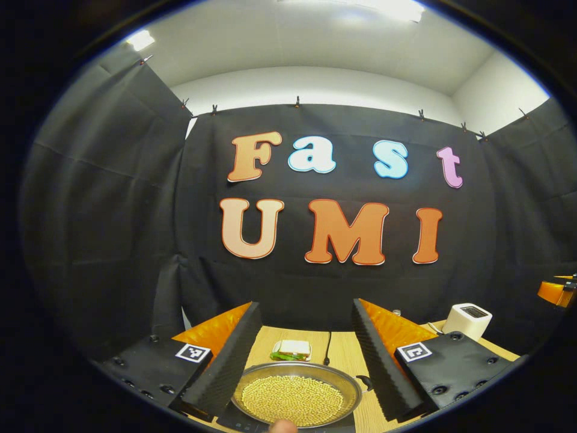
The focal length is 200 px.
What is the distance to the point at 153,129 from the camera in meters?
0.727

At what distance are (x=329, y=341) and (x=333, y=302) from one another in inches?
8.23

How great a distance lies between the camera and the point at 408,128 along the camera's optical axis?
77.3 centimetres

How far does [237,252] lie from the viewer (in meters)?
0.881

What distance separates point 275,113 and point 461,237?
3.894ft

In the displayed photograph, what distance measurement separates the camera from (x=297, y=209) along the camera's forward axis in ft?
2.764

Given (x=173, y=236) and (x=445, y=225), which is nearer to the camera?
(x=445, y=225)

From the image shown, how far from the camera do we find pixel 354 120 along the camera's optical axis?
833mm

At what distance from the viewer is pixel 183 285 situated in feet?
2.767

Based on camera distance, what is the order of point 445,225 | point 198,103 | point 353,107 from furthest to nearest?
point 198,103
point 353,107
point 445,225

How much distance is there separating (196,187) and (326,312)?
0.968 meters

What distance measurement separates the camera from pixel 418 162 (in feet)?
2.392

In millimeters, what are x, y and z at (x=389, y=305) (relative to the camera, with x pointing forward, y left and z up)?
(670, -435, -445)

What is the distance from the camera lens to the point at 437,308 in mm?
607

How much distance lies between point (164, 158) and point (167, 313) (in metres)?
0.890

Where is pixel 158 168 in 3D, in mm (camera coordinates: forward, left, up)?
(805, 678, 283)

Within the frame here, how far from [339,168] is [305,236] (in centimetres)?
38.4

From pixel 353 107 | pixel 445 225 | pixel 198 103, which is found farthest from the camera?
pixel 198 103

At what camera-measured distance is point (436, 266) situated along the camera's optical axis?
2.079ft

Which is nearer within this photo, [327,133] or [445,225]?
[445,225]

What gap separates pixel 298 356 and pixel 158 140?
127.0 centimetres

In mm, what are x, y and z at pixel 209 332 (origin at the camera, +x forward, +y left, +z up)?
(85, 47, -75)

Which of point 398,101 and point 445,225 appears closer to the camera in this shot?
point 445,225
